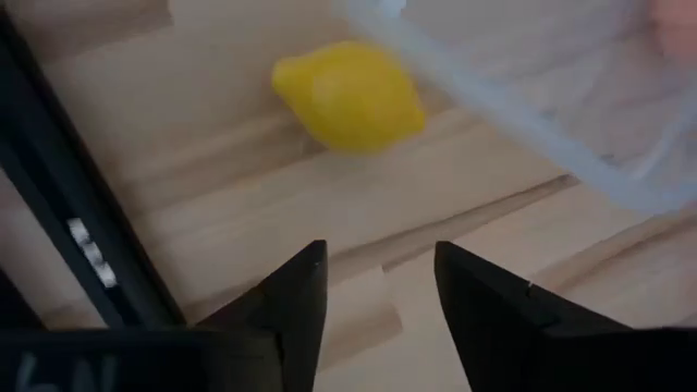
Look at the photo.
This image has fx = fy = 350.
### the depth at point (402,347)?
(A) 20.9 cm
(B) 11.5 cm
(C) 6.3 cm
A

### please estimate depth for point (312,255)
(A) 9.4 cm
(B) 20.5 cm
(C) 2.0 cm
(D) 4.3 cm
A

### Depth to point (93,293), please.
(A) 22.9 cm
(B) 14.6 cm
B

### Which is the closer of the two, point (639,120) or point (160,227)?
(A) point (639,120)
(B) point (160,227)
B

